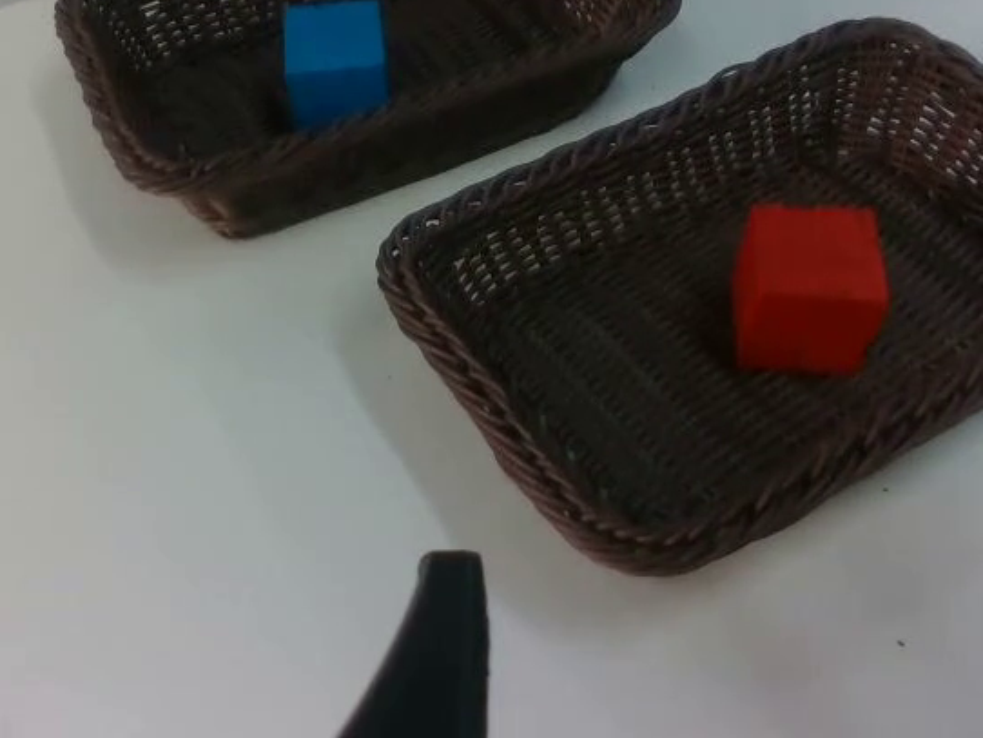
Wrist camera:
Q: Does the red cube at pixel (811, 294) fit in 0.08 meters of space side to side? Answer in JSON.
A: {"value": true}
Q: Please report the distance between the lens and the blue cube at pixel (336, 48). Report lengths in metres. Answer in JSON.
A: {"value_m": 0.548}
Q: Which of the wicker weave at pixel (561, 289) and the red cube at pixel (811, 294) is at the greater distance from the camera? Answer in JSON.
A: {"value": "wicker weave"}
